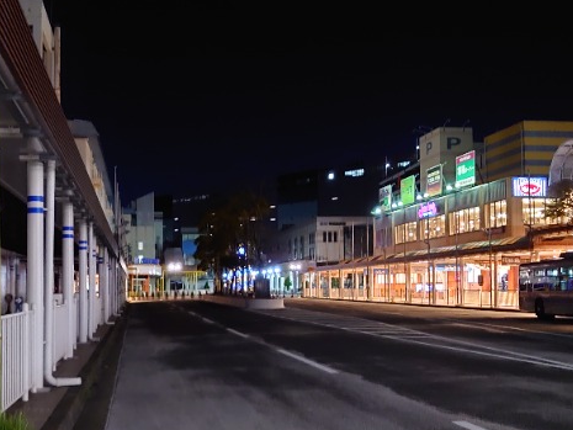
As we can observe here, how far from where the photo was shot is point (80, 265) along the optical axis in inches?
835

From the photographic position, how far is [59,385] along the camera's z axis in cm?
1180

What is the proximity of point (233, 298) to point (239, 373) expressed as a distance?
50.8m

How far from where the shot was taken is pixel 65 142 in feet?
45.0

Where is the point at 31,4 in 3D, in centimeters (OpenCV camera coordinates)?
(-784, -647, 2250)

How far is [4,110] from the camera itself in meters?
9.08

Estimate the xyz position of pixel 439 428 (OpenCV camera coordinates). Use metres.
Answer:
(1.82, 2.56, 9.00)

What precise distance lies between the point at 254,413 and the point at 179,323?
79.5 ft

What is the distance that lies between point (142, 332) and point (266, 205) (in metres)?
45.2

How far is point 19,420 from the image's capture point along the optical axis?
3.40 meters

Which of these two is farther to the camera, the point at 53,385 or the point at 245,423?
the point at 53,385

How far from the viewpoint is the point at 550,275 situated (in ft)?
118

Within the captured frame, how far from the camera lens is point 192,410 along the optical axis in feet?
34.6

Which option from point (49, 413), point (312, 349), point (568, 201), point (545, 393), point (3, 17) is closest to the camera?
point (3, 17)

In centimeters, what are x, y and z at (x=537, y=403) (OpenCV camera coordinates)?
(353, 267, 1075)

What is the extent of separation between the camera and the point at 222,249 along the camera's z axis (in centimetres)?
7601

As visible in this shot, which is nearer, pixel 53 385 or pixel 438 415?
pixel 438 415

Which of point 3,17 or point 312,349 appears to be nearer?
point 3,17

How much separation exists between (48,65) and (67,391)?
1664 centimetres

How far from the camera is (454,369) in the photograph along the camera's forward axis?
14951mm

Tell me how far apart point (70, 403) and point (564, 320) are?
3026 cm

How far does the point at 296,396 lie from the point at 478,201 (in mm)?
65433

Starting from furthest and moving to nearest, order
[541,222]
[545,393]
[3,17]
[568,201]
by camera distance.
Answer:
[541,222], [568,201], [545,393], [3,17]
